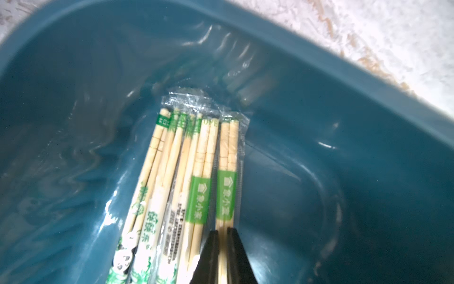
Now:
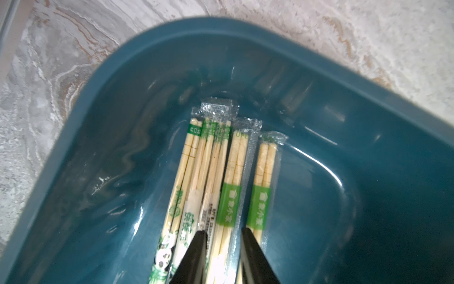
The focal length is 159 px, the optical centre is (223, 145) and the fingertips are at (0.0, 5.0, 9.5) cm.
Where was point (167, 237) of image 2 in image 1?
[128, 238]
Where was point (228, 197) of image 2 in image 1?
[197, 192]
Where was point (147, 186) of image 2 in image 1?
[110, 184]
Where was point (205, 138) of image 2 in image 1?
[173, 130]
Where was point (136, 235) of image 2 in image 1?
[99, 237]
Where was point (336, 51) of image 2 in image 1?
[316, 31]
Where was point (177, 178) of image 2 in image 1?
[142, 174]
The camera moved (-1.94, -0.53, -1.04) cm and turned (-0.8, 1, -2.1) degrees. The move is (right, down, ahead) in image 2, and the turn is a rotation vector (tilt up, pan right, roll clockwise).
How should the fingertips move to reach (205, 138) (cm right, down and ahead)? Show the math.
Same point in image 1: (173, 130)
Lens distortion: small
Corrected for the turn = (173, 130) rotated by (0.8, -1, 2.1) degrees = (170, 126)
Parallax in x = 170 - 205 = -35 px
Pixels from centre = 170 - 223 = -53 px
Depth = (focal length * move right - pixels from centre * move ahead) / parallax = (159 * (-1.94) - (-53) * (-1.04)) / (-35) = (-308.46 - 55.12) / (-35) = -363.58 / (-35) = 10.4 cm
Right of the camera = (x - centre x) * depth / focal length = (205 - 223) * 10.4 / 159 = -1.2 cm
Down from the camera = (y - centre y) * depth / focal length = (138 - 145) * 10.4 / 159 = -0.5 cm
Offset = (right, down, depth) - fingertips = (-1.2, -0.5, 10.4) - (0.0, 5.0, 9.5) = (-1.2, -5.5, 0.9) cm
Between the fingers? no
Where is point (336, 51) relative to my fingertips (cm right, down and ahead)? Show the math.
Same point in image 1: (316, 31)
Lens distortion: small
Corrected for the turn = (316, 31) rotated by (0.8, -1, 2.1) degrees = (317, 32)
Parallax in x = 317 - 336 = -19 px
Pixels from centre = 317 - 223 = 94 px
Depth = (focal length * move right - pixels from centre * move ahead) / parallax = (159 * (-1.94) - 94 * (-1.04)) / (-19) = (-308.46 - (-97.76)) / (-19) = -210.7 / (-19) = 11.1 cm
Right of the camera ~ 8.0 cm
Down from the camera ~ -6.1 cm
Offset = (right, down, depth) - fingertips = (8.0, -6.1, 11.1) - (0.0, 5.0, 9.5) = (8.0, -11.1, 1.6) cm
Between the fingers? no
